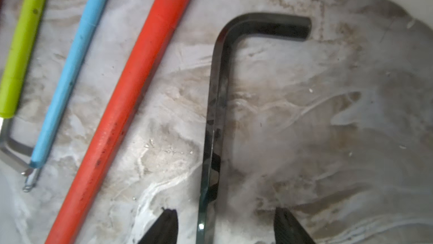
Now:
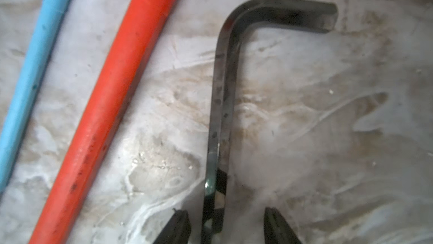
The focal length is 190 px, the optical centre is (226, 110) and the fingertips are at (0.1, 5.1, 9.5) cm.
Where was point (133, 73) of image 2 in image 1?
[147, 73]
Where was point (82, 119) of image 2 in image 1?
[106, 109]
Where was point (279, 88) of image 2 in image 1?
[266, 86]
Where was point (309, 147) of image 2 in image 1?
[292, 137]
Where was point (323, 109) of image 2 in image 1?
[304, 105]
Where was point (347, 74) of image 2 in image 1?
[324, 75]
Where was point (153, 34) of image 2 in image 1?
[164, 42]
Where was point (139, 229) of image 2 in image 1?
[148, 204]
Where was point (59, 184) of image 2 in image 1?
[85, 163]
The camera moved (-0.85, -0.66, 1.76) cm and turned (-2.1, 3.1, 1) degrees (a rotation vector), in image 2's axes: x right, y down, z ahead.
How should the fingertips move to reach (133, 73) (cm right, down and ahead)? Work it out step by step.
Same point in image 1: (147, 73)
Lens distortion: small
Corrected for the turn = (147, 73) rotated by (2.1, -3.1, -1) degrees = (133, 66)
Disparity in y = 66 - 73 = -7 px, too small to triangulate
Depth ≈ 7.8 cm
Right of the camera = (x - centre x) * depth / focal length = (133 - 226) * 7.8 / 190 = -3.8 cm
Down from the camera = (y - centre y) * depth / focal length = (73 - 110) * 7.8 / 190 = -1.5 cm
Offset = (right, down, depth) - fingertips = (-3.8, -1.5, 7.8) - (0.1, 5.1, 9.5) = (-3.9, -6.6, -1.7) cm
Between the fingers? no
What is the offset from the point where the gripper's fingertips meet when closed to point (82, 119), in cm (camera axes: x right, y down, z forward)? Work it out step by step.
Same point in image 1: (106, 109)
Lens distortion: small, but non-square pixels can throw off triangulation
Depth ≈ 7.9 cm
Right of the camera = (x - centre x) * depth / focal length = (82 - 226) * 7.9 / 190 = -6.0 cm
Down from the camera = (y - centre y) * depth / focal length = (119 - 110) * 7.9 / 190 = 0.4 cm
Offset = (right, down, depth) - fingertips = (-6.0, 0.4, 7.9) - (0.1, 5.1, 9.5) = (-6.1, -4.7, -1.6) cm
Between the fingers? no
